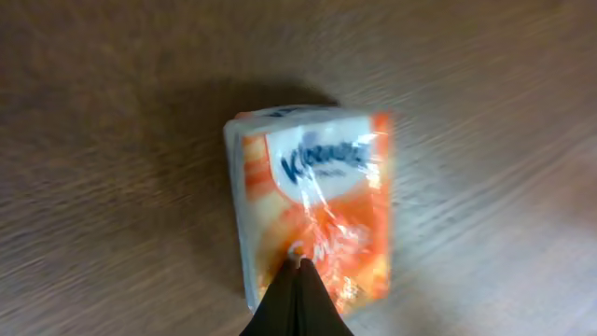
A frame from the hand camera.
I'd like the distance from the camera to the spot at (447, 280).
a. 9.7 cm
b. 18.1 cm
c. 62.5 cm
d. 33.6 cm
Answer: b
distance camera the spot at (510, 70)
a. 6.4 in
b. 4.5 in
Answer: a
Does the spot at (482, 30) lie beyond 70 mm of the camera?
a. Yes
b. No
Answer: a
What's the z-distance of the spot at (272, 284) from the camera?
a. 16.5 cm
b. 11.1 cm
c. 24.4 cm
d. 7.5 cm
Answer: d
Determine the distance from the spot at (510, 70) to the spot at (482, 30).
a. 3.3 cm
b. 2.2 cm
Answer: a
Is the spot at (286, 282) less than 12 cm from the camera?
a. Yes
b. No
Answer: a
